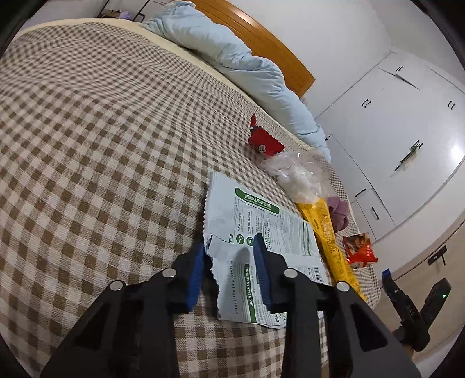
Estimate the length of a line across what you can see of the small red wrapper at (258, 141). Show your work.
Physical size ≈ 3.6 cm
Opposite edges: (252, 147), (268, 132)
Size in pixels = √((268 − 252)² + (147 − 132)²) = 22 px
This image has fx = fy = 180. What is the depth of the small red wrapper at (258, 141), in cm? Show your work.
Depth = focal length × physical size / size in pixels = 180 × 3.6 / 22 = 29.5 cm
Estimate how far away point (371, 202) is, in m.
1.16
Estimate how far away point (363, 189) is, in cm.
125.6
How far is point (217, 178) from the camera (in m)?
0.14
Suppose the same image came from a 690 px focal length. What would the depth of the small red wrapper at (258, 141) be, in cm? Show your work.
Depth = focal length × physical size / size in pixels = 690 × 3.6 / 22 = 112.9 cm
